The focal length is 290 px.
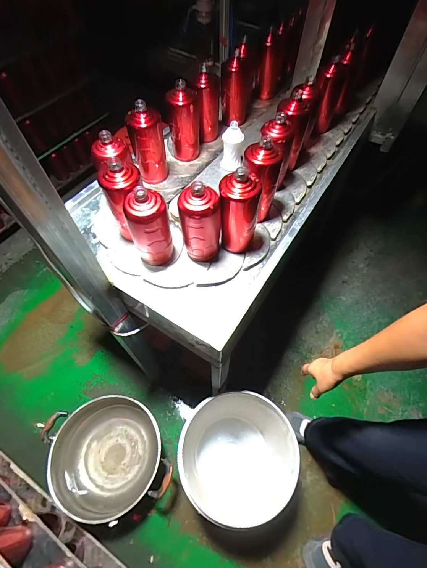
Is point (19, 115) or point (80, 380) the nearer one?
point (80, 380)

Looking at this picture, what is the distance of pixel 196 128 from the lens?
0.879 m

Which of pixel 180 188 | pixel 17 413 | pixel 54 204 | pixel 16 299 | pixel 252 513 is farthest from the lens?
pixel 16 299

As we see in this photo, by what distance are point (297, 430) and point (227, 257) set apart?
74.5cm

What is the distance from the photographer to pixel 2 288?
61.32 inches

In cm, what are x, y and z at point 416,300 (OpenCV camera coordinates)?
(101.2, 8.3, 145.7)

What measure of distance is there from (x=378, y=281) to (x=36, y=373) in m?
1.685

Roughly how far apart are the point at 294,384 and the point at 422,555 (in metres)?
0.668

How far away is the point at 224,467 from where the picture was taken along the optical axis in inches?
39.59

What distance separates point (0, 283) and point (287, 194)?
1552 mm

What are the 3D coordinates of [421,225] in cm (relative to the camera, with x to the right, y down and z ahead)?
(115.9, -32.8, 162.9)

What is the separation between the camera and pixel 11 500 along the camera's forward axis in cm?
75.6

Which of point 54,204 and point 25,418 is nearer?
point 54,204

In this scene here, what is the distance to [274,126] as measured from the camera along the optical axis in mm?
672

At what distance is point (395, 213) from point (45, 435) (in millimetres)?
1891

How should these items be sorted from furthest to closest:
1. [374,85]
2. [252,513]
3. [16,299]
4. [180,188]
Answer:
[16,299]
[374,85]
[252,513]
[180,188]

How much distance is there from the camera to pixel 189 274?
2.249 feet

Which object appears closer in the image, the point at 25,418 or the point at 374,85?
the point at 374,85

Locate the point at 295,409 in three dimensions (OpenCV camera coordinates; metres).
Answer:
(0.324, 0.497, 1.153)

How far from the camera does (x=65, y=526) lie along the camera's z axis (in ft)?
2.908

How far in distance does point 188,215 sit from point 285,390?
3.030 feet

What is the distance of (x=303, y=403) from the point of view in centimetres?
117.3

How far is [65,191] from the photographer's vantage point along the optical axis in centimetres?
191.1
